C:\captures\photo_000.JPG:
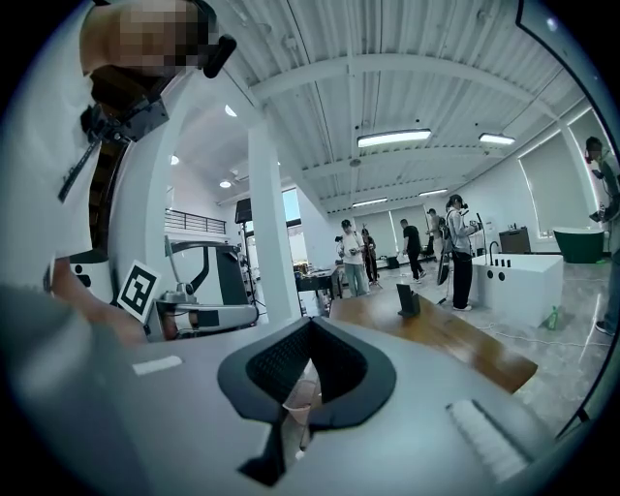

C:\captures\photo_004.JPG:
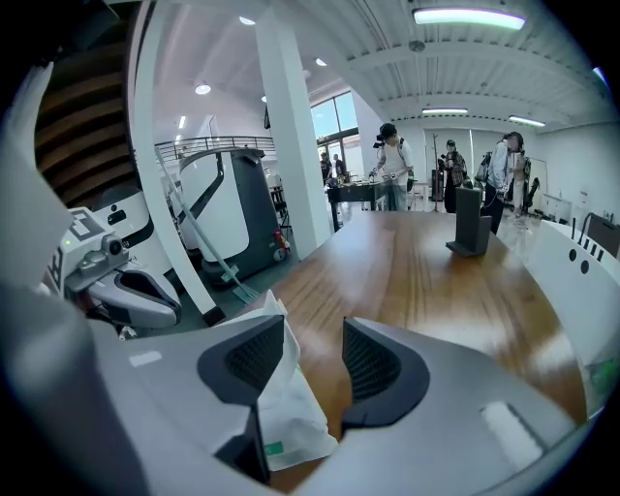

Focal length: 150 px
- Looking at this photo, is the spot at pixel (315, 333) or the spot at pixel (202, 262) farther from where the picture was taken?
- The spot at pixel (202, 262)
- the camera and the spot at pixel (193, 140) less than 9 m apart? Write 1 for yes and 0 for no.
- 1
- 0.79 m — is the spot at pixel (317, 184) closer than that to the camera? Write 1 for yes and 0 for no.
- 0
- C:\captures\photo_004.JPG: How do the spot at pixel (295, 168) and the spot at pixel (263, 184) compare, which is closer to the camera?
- The spot at pixel (295, 168)
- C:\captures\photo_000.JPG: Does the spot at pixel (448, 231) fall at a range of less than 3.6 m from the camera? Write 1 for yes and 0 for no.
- 1
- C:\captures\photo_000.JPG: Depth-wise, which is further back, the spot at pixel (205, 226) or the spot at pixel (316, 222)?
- The spot at pixel (205, 226)
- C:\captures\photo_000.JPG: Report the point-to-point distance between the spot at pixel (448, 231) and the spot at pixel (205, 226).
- 8.63 m
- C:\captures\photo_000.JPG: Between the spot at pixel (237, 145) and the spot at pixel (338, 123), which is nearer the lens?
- The spot at pixel (338, 123)
